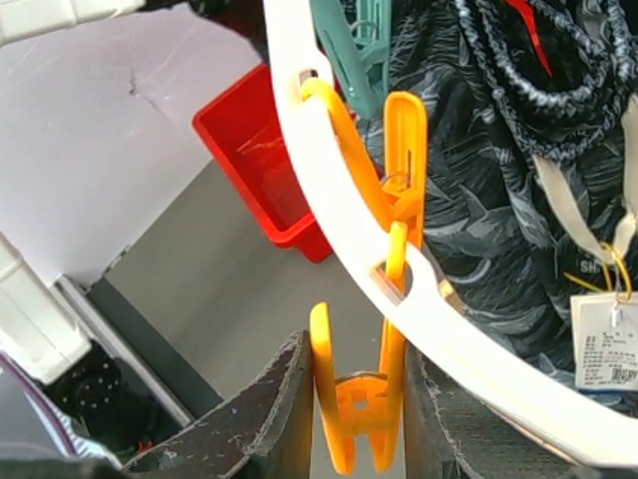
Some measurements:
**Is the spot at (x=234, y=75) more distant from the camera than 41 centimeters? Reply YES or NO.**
YES

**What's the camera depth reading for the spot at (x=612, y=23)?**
approximately 22 centimeters

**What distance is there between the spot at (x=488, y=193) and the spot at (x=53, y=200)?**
approximately 66 centimeters

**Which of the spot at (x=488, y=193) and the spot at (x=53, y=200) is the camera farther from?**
the spot at (x=53, y=200)

